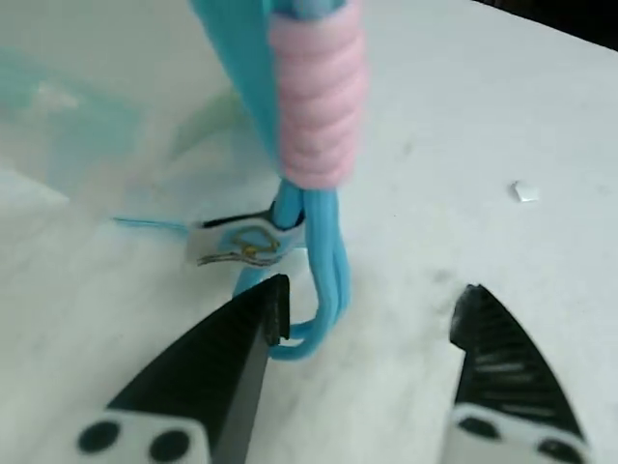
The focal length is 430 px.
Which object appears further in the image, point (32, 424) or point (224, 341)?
point (32, 424)

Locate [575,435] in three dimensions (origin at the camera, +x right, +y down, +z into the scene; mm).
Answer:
(44, 35, 75)

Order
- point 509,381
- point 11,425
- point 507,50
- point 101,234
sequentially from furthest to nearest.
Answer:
point 507,50, point 101,234, point 11,425, point 509,381

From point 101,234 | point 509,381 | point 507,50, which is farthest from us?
point 507,50

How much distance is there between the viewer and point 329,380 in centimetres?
19.0

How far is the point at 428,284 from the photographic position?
218 mm

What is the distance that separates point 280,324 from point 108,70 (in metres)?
0.273

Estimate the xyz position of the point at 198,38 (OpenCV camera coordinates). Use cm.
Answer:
(-9.3, -15.1, 34.0)

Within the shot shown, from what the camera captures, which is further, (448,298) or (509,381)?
(448,298)

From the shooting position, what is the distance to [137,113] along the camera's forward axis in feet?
0.940

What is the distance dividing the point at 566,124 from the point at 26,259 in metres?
0.330

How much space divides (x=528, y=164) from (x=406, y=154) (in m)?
0.074

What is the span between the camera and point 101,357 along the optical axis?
19.3 centimetres

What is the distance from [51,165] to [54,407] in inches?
5.69

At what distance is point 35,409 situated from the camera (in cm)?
18.0

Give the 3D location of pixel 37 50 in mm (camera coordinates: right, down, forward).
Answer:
(-212, -137, 327)

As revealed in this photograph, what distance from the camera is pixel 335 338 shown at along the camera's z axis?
201 millimetres

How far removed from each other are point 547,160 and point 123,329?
25.6 cm

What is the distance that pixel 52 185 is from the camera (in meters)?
0.249

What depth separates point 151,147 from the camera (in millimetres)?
266

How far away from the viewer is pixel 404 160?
0.878 ft

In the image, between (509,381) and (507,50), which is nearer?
(509,381)

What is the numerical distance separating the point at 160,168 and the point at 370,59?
0.177m
